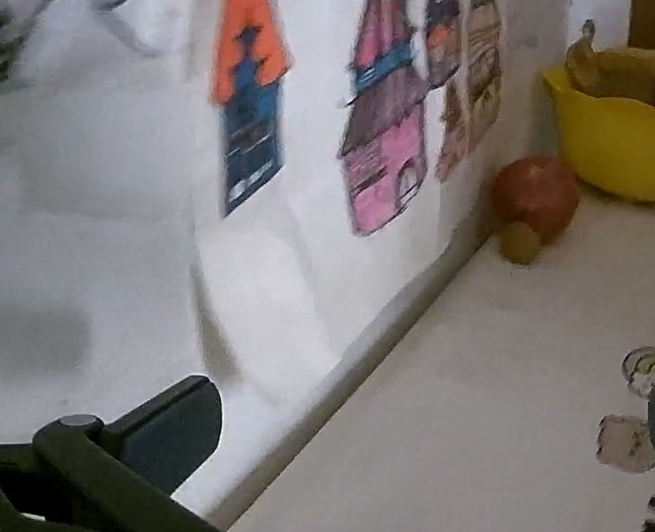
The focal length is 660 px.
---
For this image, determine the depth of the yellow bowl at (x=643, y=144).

Depth: 505 mm.

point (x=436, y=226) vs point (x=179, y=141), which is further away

Probably point (x=436, y=226).

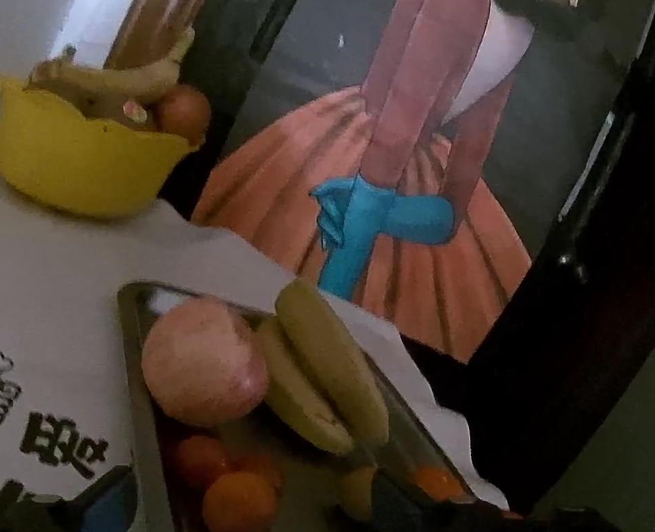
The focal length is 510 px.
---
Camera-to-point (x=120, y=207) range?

Roughly 447 mm from the viewpoint.

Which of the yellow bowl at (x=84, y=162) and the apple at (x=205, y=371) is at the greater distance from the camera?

The yellow bowl is further.

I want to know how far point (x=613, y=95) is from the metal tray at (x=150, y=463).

Approximately 1088 mm.

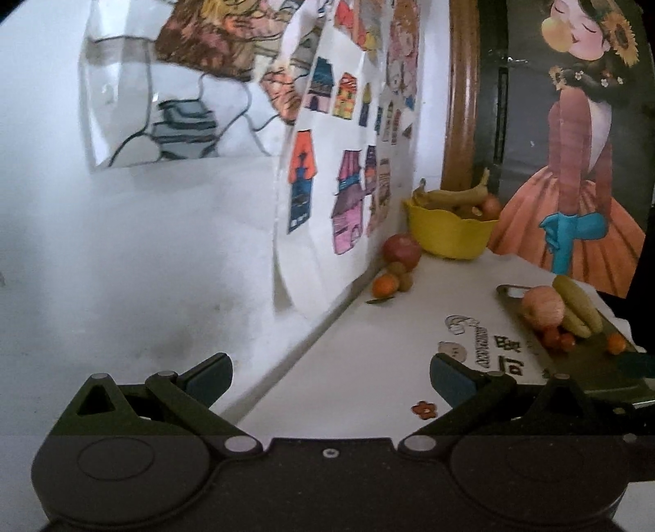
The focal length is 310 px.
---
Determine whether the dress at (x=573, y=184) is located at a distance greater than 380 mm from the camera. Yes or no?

yes

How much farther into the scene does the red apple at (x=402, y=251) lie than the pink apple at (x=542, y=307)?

Close to 174 mm.

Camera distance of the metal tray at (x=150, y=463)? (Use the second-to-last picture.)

188 mm or so.

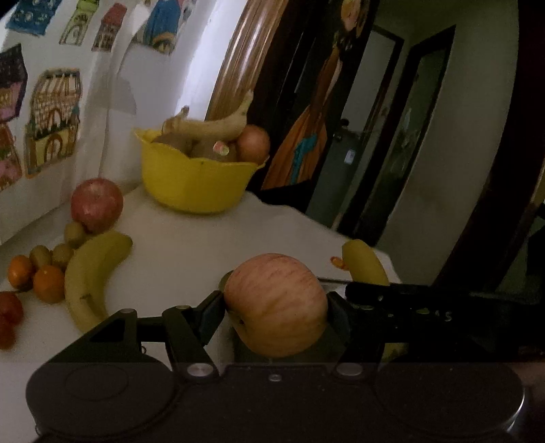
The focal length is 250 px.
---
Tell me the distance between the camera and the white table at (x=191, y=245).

Its depth is about 312 mm.

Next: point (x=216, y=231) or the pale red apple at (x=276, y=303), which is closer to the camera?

Looks like the pale red apple at (x=276, y=303).

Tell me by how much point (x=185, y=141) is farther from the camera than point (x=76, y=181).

87 mm.

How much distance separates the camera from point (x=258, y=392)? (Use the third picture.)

243 mm from the camera.

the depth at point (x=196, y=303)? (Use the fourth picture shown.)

Approximately 232 mm.

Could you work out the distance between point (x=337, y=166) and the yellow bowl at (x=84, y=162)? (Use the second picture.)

Looks like 528 mm.

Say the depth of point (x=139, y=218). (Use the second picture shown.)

Depth: 516 mm.

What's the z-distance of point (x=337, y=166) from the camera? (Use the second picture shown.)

Maybe 864 mm.

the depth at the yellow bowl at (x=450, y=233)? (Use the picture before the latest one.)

555 mm, roughly.

